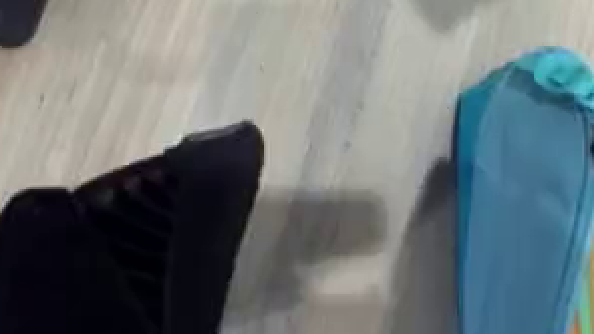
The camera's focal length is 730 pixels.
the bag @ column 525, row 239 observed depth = 30.0 cm
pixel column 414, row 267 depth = 36.0 cm
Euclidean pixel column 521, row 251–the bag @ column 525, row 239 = 0.5 cm
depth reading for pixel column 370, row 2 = 35.8 cm
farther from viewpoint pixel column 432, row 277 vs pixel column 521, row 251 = pixel column 432, row 277
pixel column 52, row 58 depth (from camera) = 34.3 cm
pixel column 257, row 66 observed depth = 35.2 cm
